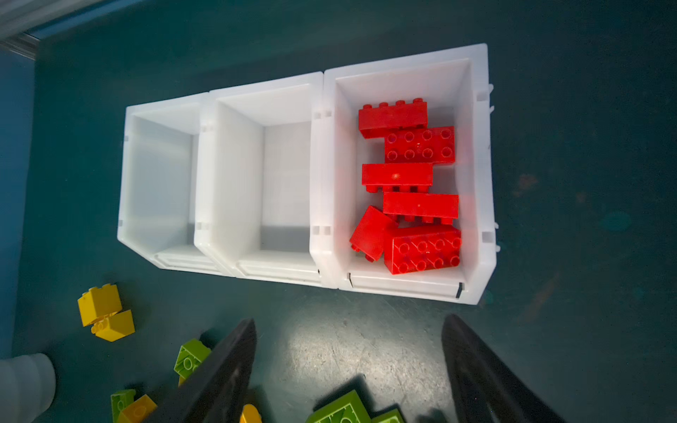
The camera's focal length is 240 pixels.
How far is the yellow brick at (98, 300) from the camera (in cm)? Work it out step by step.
Real span: about 4.5 cm
Edges: (95, 287), (103, 318)
Span in the image = sqrt((103 - 95)^2 + (318 - 287)^2) = 32 px
Distance from the camera = focal length * real span / span in the image = 240 * 4.5 / 32 = 33.8 cm
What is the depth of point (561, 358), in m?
0.200
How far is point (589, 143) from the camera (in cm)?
20.2
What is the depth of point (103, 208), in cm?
39.4
